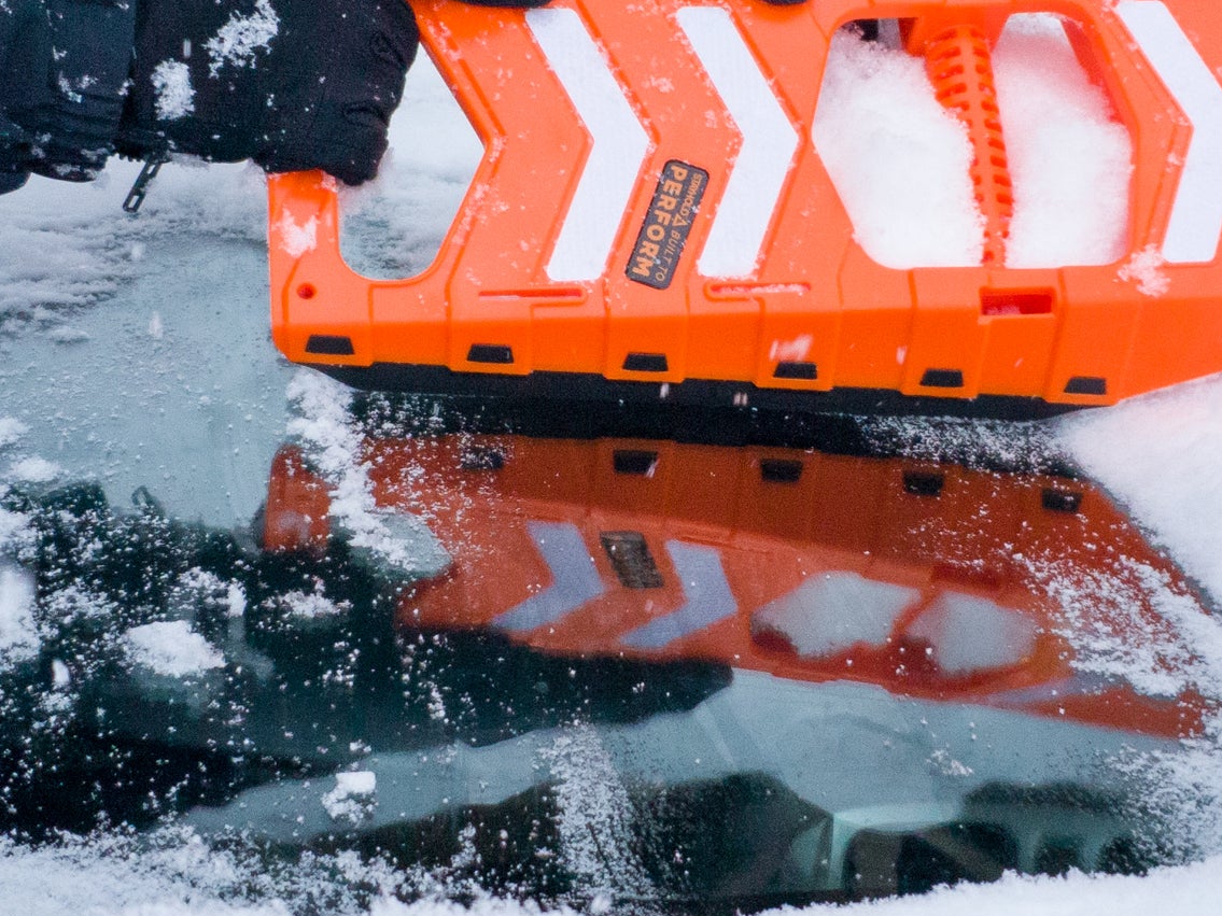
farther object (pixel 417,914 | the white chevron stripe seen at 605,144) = The white chevron stripe seen at 605,144.
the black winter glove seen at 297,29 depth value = 23 inches.
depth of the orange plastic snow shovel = 22 inches.
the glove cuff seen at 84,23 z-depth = 22 inches.
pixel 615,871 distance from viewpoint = 18 inches.
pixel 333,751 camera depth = 19 inches.
